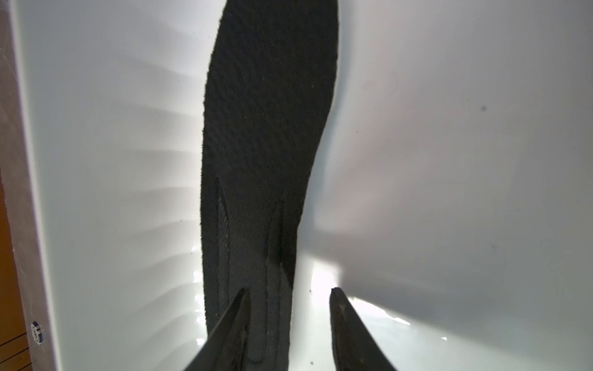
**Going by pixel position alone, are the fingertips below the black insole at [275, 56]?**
Yes.

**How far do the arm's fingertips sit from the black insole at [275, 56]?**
0.107m.

